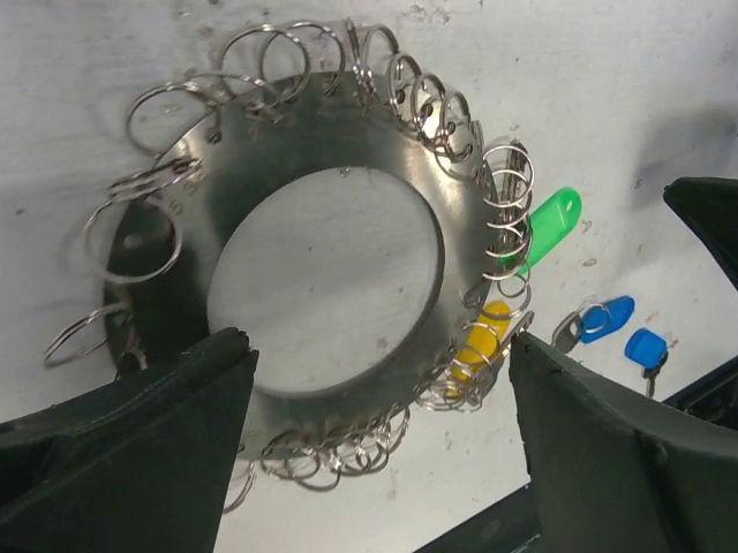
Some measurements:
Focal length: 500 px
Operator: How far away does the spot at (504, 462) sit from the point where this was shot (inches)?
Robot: 11.3 in
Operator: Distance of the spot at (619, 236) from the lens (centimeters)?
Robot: 25.0 cm
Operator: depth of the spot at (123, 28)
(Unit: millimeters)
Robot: 113 mm
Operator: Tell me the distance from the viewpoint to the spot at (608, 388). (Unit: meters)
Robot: 0.094 m
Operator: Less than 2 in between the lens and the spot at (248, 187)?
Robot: Nope
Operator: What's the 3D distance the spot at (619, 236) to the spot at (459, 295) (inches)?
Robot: 4.2 in
